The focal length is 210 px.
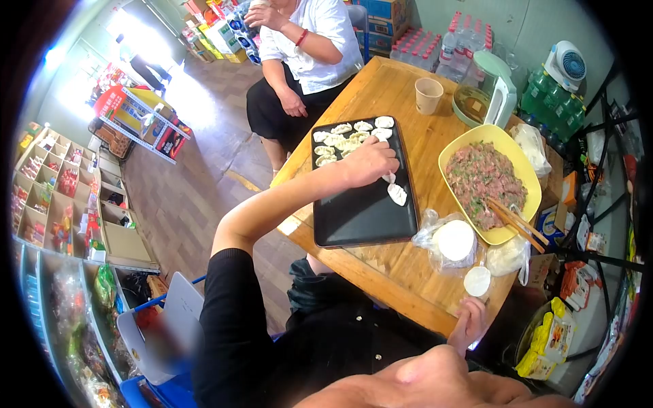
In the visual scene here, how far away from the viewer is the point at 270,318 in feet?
3.46

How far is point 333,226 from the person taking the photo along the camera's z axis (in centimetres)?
46.6

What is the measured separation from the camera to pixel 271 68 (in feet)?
2.31

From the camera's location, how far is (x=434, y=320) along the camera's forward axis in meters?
0.37

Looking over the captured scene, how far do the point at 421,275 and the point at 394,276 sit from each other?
0.199 ft

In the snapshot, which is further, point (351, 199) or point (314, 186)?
point (351, 199)

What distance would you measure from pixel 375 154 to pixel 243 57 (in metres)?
2.42

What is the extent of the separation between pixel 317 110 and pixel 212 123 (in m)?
1.38

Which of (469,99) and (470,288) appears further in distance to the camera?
(469,99)

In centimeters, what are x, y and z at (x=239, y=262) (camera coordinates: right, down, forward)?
(-13.1, 7.7, 27.1)

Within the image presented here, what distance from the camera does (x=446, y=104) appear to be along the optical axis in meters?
0.48

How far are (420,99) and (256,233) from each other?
49.0cm

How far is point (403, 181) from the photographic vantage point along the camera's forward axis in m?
0.45

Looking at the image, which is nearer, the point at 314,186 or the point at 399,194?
the point at 314,186

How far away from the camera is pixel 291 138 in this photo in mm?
885

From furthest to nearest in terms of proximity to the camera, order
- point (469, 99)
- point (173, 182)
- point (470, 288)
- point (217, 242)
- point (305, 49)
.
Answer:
point (173, 182) > point (305, 49) > point (469, 99) > point (470, 288) > point (217, 242)

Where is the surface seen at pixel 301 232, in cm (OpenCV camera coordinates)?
(-6.9, 5.8, 48.3)

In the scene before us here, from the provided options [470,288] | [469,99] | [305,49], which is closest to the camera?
[470,288]

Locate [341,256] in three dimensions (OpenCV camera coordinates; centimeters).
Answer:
(2.3, 10.6, 45.0)

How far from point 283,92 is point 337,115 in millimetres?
310

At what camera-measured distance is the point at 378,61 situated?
582 mm

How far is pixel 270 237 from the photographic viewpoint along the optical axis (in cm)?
118.1

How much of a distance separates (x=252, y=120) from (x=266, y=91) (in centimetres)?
14.0
